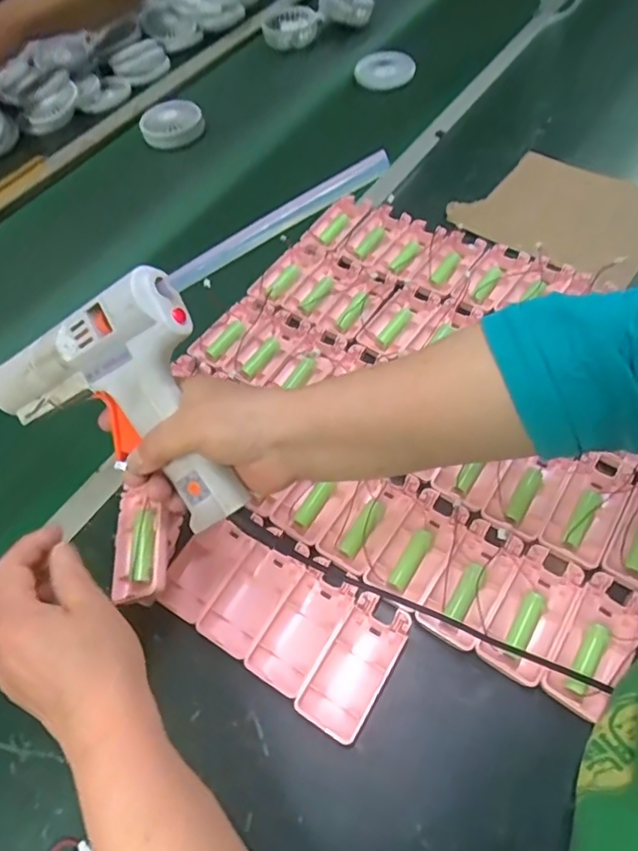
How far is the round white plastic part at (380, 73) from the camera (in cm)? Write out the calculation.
Edge pixels: (353, 71), (415, 71)
Real size ~ 10.0 cm
Size in the image = 415 - 353 = 62 px
Focal length ~ 570 px
Depth = focal length * real size / size in the image = 570 * 10.0 / 62 = 91.9 cm
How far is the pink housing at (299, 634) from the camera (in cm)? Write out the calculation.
Edge pixels: (347, 586), (276, 690)
Real size ~ 9.2 cm
Size in the image = sqrt((347 - 276)**2 + (690 - 586)**2) = 126 px
Depth = focal length * real size / size in the image = 570 * 9.2 / 126 = 41.6 cm
